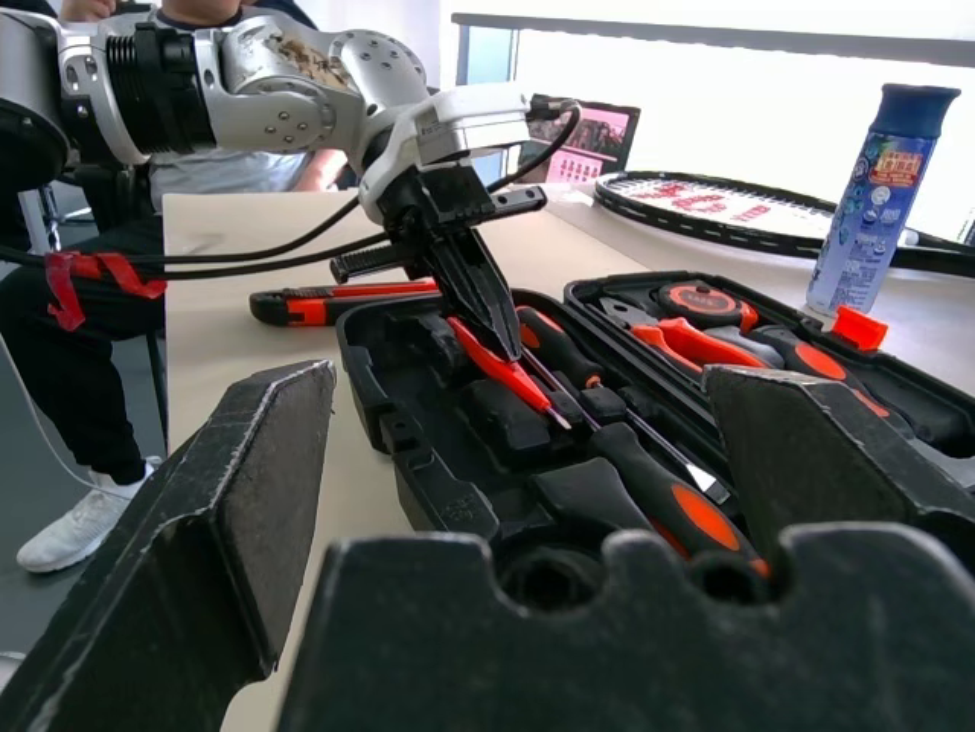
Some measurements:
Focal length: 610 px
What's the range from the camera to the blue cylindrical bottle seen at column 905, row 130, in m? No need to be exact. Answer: 0.39
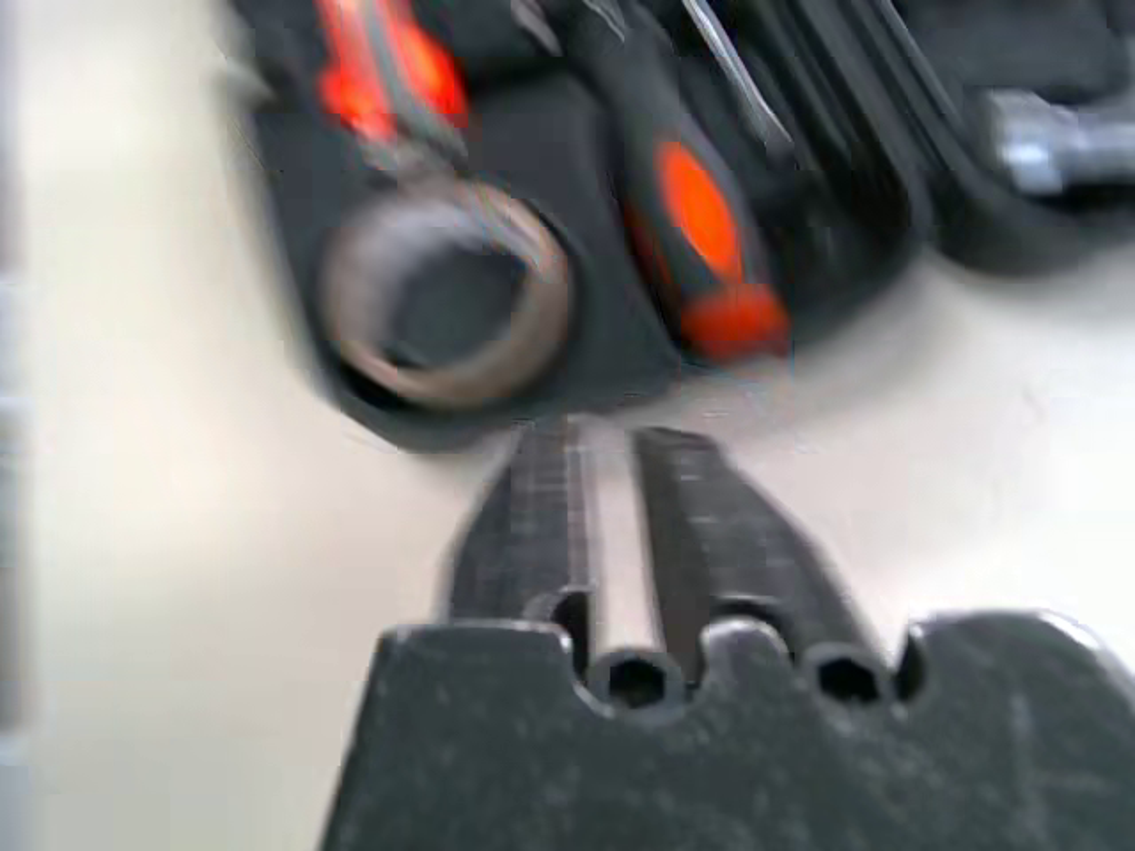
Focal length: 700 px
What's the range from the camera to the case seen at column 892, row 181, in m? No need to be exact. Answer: 0.16
